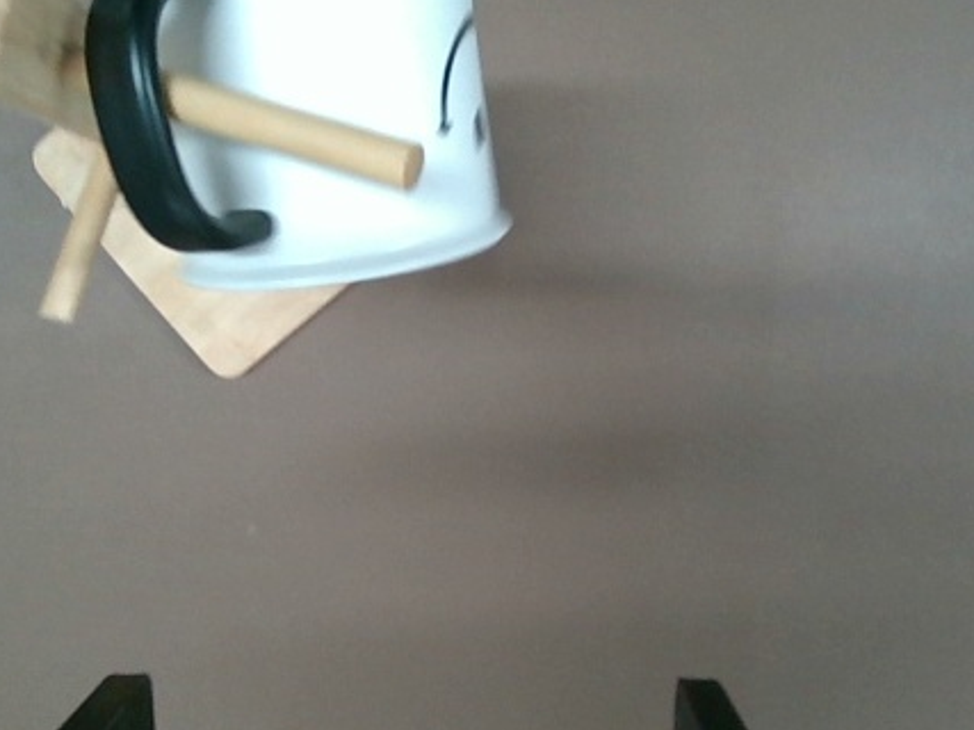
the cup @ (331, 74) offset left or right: left: 1.8 cm
